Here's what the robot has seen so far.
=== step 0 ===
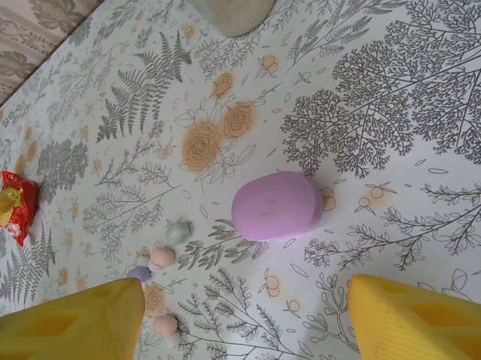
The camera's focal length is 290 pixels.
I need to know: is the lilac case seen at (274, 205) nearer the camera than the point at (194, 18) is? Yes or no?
Yes

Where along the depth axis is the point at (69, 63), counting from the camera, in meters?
0.419

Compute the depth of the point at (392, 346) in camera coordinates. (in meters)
0.069

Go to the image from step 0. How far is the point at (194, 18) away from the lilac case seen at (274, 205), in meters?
0.218

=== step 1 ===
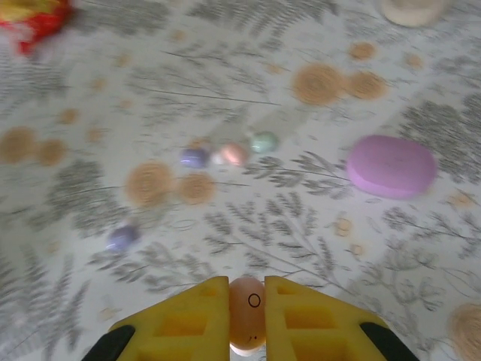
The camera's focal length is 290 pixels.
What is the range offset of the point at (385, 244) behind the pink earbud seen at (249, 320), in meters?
0.126

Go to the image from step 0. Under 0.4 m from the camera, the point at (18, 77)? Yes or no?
No

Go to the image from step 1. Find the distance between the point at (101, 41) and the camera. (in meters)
0.315

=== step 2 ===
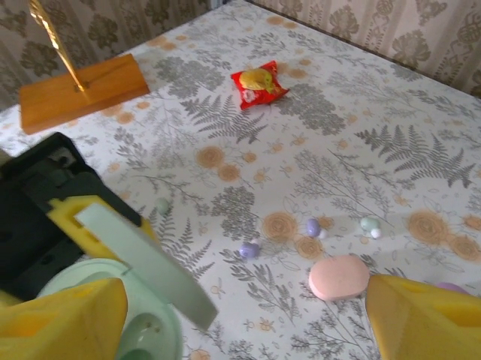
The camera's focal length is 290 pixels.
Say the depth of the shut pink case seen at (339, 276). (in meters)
0.290

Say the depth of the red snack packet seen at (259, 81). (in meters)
0.482

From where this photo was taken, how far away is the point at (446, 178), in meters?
0.381

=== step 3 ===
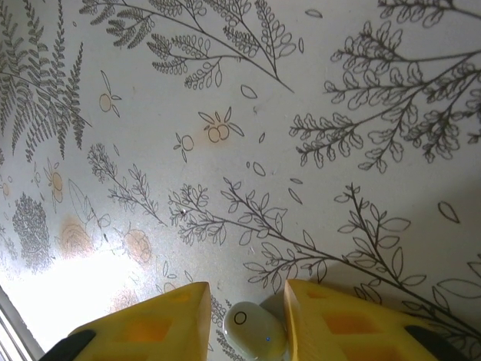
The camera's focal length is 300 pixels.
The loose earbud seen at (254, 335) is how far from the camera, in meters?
0.089

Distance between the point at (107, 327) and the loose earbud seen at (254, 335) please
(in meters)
0.043

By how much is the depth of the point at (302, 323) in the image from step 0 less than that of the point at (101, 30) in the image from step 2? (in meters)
0.449

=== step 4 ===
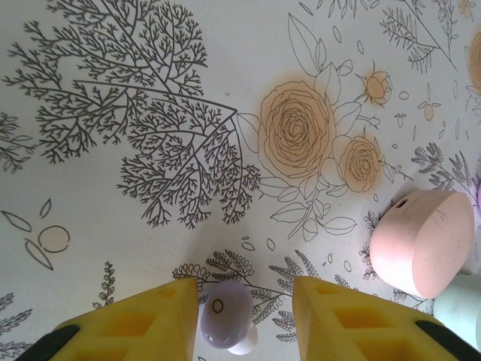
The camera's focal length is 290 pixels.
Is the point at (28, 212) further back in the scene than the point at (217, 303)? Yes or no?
No

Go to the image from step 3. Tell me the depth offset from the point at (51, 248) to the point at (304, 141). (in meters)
-0.105

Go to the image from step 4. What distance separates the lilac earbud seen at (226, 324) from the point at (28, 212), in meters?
0.065

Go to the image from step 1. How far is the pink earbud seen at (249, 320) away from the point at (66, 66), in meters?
0.335

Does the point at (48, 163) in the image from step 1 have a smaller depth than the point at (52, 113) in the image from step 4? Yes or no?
No

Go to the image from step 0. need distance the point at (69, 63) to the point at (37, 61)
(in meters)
0.114

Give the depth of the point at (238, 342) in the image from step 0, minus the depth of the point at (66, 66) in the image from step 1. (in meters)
-0.101

